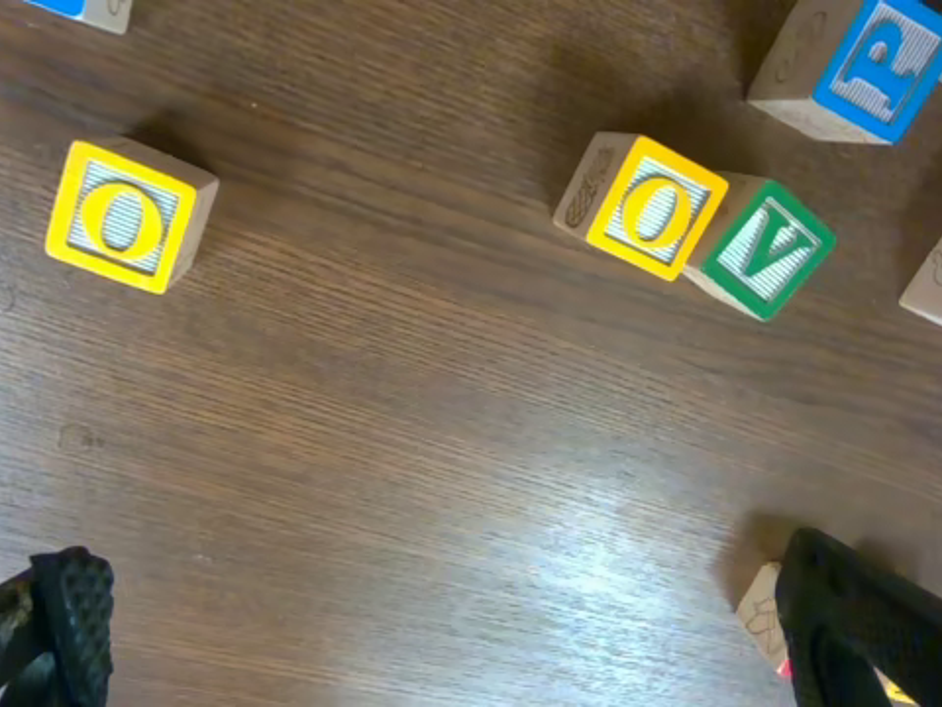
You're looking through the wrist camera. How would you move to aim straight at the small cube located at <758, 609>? 134 mm to the right, then 131 mm down.
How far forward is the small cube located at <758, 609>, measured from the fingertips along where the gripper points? 112 mm.
